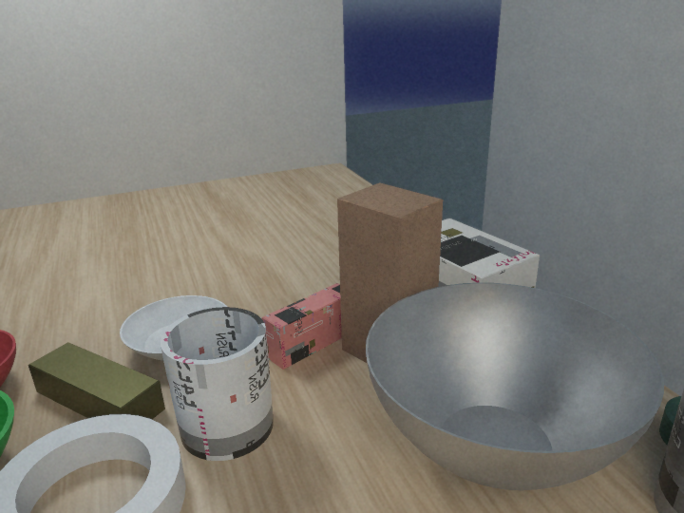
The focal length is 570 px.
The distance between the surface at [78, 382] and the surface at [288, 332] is 16.0 centimetres.
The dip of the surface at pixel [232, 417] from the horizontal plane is 89°.
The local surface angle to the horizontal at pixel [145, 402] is 90°.
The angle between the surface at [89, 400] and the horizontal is 89°.
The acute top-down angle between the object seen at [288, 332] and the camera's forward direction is 48°.
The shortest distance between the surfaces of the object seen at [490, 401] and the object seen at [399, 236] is 0.6 centimetres.
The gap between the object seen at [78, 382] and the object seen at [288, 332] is 9.4 centimetres.
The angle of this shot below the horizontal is 25°.
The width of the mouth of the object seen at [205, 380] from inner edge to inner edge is 6.0 centimetres.
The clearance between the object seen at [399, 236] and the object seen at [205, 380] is 9.0 centimetres.
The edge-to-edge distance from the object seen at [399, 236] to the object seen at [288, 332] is 1.2 centimetres.
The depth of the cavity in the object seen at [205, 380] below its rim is 7.5 centimetres.
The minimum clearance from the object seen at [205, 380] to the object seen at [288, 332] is 4.0 centimetres.
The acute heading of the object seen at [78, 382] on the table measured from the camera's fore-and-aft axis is 59°.
